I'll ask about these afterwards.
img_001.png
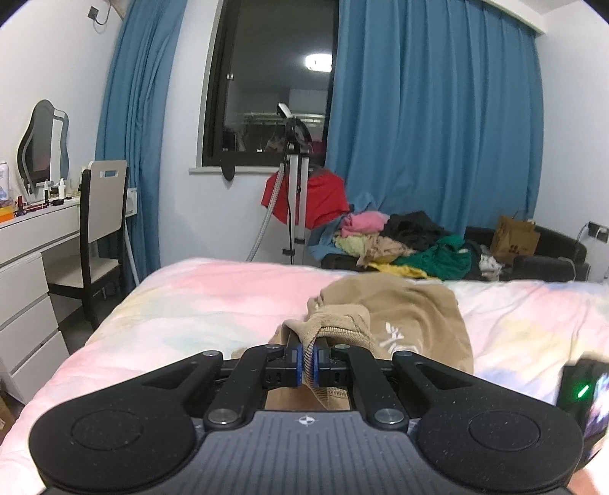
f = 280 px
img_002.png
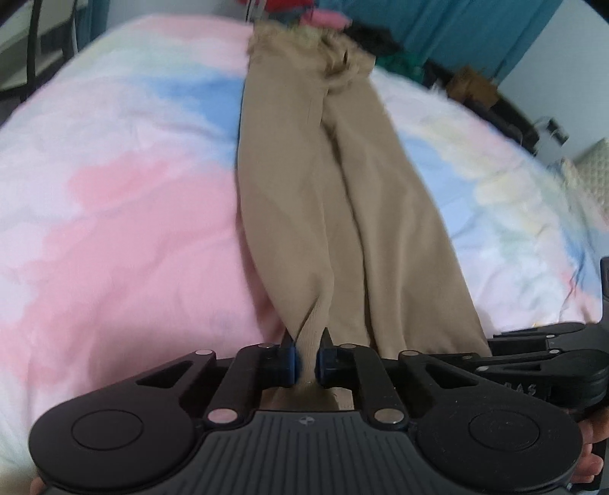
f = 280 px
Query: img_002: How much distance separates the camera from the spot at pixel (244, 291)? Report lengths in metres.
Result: 0.19 m
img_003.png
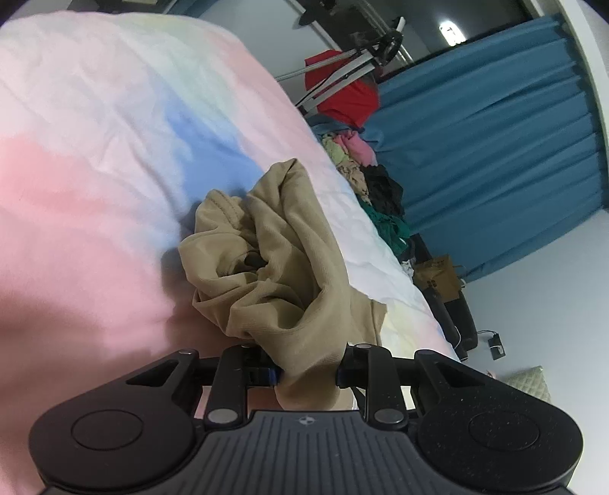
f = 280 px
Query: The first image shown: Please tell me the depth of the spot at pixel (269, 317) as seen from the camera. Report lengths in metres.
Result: 0.46 m
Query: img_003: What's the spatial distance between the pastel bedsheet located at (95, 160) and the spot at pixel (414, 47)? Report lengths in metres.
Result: 1.89 m
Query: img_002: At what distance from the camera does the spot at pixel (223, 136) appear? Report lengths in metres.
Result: 0.25 m
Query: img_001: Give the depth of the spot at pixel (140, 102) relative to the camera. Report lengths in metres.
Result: 1.35 m
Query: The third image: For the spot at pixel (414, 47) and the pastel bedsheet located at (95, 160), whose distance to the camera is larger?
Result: the spot at pixel (414, 47)
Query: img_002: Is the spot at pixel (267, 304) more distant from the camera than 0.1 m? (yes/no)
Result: yes
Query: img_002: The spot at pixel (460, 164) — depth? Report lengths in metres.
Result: 0.45 m
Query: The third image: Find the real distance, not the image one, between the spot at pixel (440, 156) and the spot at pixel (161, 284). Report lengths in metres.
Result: 1.82 m
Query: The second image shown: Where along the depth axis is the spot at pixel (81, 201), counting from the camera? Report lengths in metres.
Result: 0.16 m
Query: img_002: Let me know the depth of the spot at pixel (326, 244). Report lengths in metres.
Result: 0.20 m
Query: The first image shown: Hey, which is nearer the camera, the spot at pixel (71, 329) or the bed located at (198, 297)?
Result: the bed located at (198, 297)
